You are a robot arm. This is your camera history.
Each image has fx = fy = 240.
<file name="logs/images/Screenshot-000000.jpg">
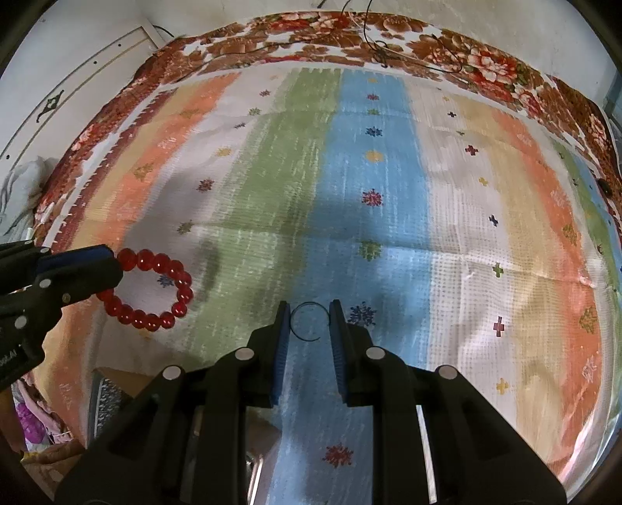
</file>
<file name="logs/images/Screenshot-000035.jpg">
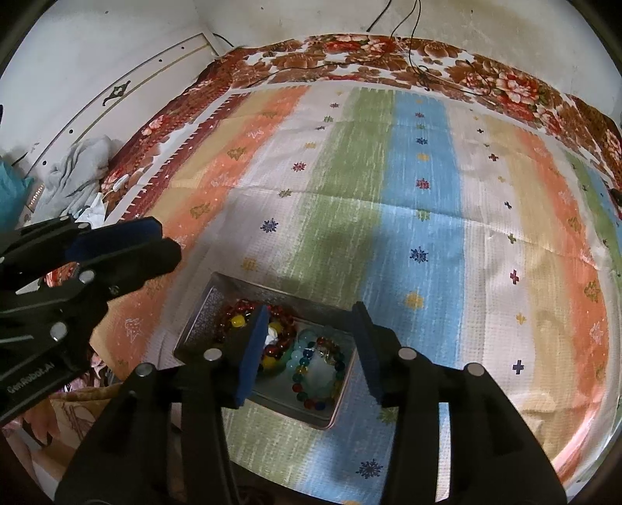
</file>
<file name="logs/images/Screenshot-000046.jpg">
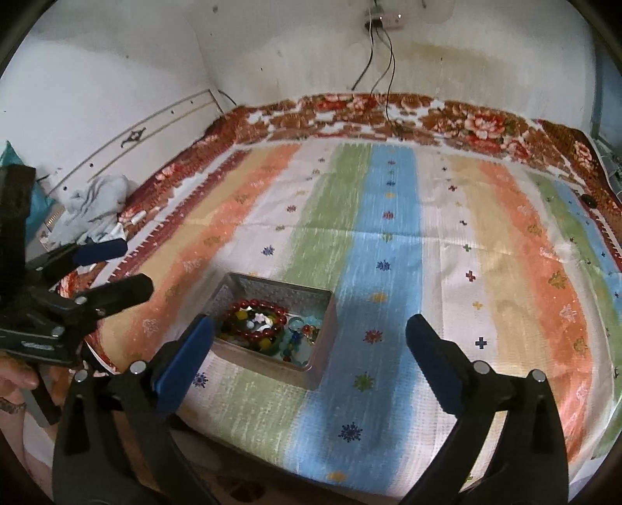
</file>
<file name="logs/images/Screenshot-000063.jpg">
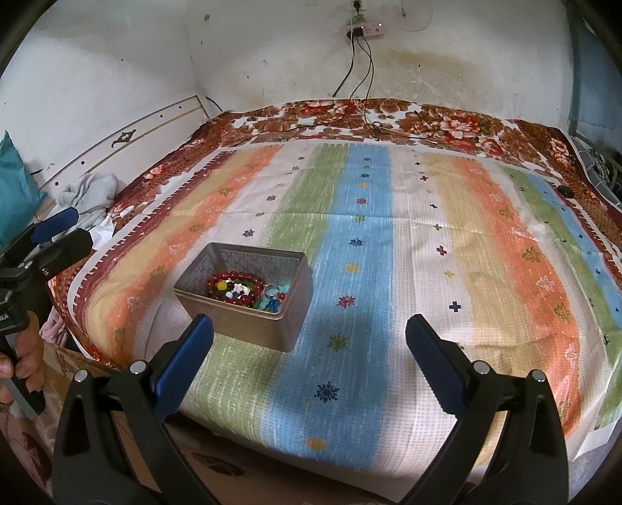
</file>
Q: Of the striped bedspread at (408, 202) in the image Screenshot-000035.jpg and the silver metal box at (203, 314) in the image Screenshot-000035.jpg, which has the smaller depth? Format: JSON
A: {"estimate": "silver metal box"}
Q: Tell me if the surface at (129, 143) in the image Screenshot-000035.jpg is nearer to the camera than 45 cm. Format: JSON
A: {"estimate": false}
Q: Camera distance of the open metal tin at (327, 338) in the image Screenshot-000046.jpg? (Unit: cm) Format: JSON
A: {"estimate_cm": 23.3}
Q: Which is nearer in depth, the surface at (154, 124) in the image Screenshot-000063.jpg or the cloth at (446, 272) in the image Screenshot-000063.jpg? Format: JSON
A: {"estimate": "cloth at (446, 272) in the image Screenshot-000063.jpg"}
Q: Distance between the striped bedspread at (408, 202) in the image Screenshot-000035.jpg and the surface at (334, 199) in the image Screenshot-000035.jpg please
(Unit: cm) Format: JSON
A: {"estimate_cm": 10.1}
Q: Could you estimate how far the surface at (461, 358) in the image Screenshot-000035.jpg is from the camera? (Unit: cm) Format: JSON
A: {"estimate_cm": 18.5}
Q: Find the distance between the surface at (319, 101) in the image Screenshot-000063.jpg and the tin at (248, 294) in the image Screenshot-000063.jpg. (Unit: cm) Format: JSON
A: {"estimate_cm": 107.8}
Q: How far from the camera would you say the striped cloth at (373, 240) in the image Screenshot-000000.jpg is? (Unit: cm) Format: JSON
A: {"estimate_cm": 21.2}
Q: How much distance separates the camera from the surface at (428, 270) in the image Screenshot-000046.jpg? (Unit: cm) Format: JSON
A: {"estimate_cm": 32.2}
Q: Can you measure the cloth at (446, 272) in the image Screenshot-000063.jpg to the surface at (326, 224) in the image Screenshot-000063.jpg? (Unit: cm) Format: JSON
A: {"estimate_cm": 21.7}
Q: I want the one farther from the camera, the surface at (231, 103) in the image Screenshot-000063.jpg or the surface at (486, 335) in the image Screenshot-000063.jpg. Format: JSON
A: {"estimate": "surface at (231, 103) in the image Screenshot-000063.jpg"}
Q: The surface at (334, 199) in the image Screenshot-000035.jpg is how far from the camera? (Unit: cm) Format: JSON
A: {"estimate_cm": 31.5}
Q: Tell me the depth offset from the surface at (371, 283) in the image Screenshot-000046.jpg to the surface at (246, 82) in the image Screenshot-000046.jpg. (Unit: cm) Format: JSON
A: {"estimate_cm": 71.0}
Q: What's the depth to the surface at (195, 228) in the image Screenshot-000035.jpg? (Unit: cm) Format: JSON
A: {"estimate_cm": 32.4}
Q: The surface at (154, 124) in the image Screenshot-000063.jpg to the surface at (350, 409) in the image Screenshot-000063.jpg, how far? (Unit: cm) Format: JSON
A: {"estimate_cm": 131.0}
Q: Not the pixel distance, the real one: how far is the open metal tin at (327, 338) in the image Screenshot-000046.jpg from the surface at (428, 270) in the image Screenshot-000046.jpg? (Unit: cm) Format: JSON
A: {"estimate_cm": 19.0}
